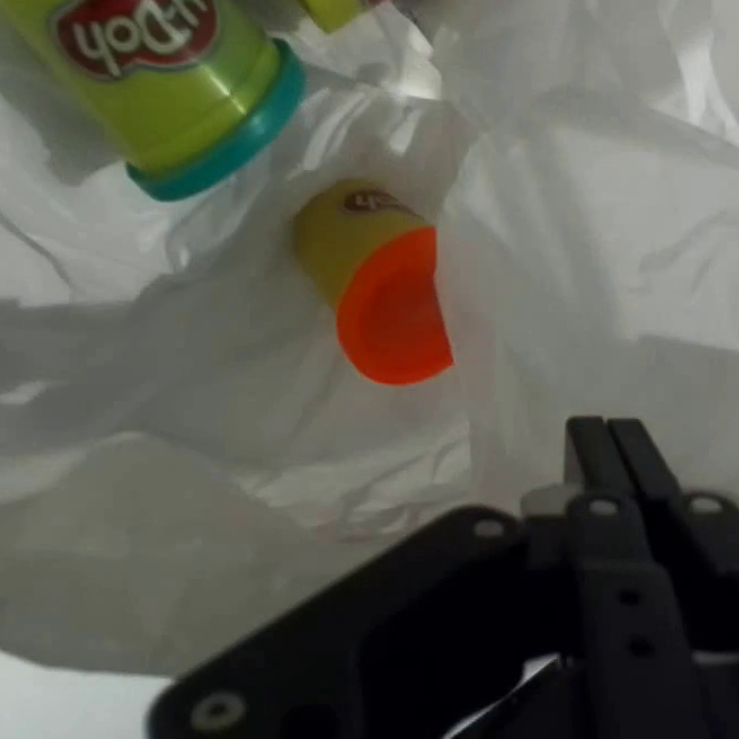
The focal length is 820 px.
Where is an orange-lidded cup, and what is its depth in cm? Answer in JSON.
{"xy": [363, 241], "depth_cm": 23.2}
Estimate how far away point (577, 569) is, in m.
0.10
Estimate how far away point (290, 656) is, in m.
0.09
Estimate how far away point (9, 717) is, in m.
0.33
